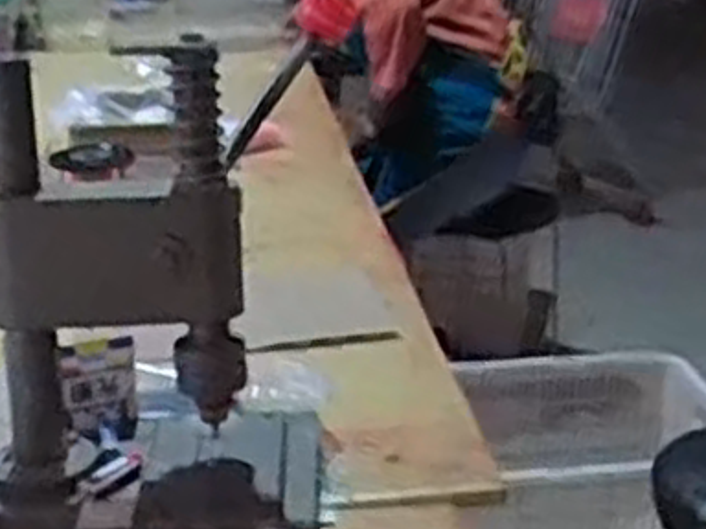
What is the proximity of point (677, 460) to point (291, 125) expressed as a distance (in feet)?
2.469

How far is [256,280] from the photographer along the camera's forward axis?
1223 millimetres

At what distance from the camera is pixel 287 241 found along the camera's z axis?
4.622 ft

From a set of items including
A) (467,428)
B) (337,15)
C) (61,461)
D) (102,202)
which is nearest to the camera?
(102,202)

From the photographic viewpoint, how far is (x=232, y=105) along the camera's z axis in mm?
2312

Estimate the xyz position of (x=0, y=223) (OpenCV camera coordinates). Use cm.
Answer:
(-20.6, -2.4, 74.5)

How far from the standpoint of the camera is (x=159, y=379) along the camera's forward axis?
949 millimetres

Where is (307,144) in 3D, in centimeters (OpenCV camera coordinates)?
(-6.5, -17.3, 181.8)

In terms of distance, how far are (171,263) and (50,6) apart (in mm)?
2021

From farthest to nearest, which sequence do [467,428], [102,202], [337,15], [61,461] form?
[337,15] → [467,428] → [61,461] → [102,202]

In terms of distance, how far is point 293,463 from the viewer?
2.755 ft

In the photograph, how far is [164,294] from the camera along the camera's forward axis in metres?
0.762

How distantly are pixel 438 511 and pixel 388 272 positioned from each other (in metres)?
0.457

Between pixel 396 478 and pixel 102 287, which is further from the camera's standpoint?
pixel 396 478

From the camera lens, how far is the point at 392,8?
2.059 meters

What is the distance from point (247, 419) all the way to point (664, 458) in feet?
2.330

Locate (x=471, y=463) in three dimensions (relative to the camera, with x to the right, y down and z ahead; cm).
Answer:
(8.1, 13.7, 88.2)

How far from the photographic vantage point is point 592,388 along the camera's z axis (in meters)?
2.074

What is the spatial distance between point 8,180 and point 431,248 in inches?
76.32

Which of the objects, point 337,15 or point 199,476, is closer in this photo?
point 199,476

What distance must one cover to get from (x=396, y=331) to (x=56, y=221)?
445 millimetres

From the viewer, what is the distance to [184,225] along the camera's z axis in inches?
29.43

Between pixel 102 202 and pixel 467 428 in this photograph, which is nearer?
pixel 102 202
